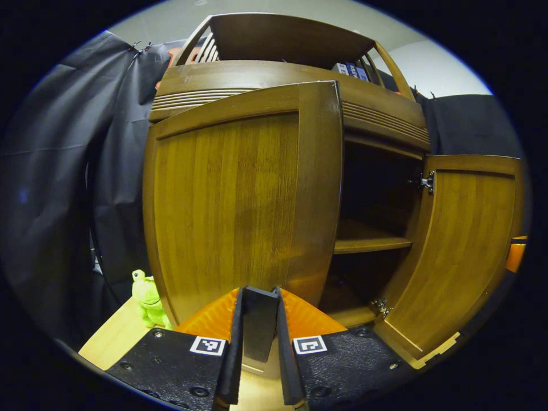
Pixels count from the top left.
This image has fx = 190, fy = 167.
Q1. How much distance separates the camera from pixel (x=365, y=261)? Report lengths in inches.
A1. 19.9 inches

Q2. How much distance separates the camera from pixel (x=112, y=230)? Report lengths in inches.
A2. 17.7 inches

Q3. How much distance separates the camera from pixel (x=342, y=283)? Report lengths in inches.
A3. 23.0 inches

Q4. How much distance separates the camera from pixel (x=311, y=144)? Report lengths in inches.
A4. 4.9 inches

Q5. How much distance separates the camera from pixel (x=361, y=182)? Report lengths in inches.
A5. 22.0 inches

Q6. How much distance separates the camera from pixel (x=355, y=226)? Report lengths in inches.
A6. 18.3 inches

